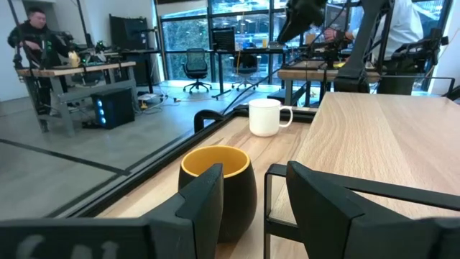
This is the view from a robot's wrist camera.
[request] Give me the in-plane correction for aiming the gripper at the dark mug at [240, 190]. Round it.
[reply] left 0 centimetres and down 10 centimetres
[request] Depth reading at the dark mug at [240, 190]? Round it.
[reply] 27 centimetres
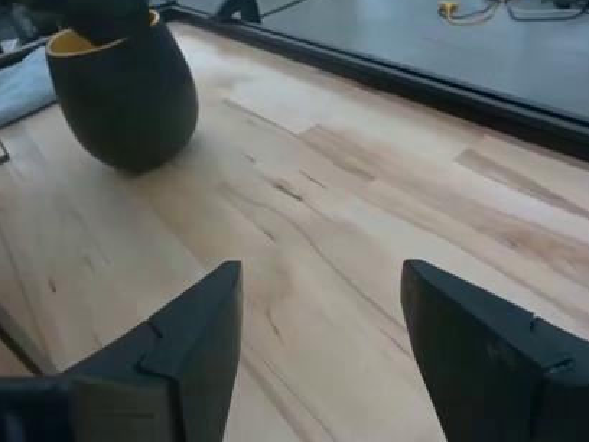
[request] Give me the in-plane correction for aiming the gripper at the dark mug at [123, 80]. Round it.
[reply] left 12 centimetres and up 2 centimetres
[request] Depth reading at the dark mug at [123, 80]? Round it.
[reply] 33 centimetres
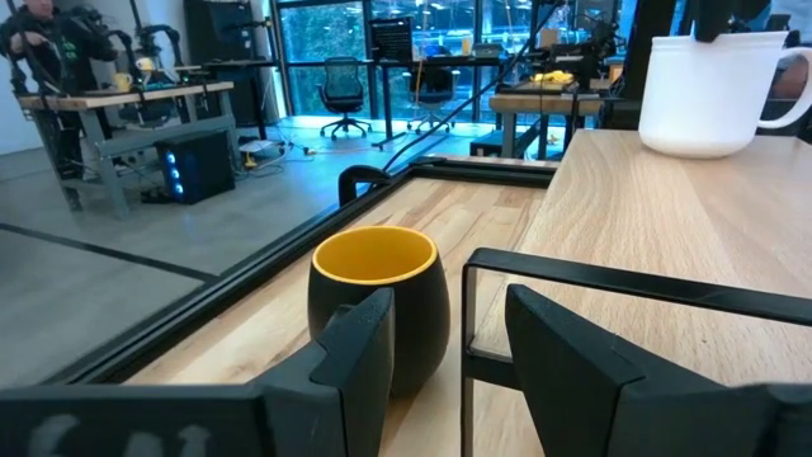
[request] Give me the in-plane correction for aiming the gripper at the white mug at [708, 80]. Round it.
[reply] right 21 centimetres and up 6 centimetres
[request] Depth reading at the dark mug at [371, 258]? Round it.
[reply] 32 centimetres
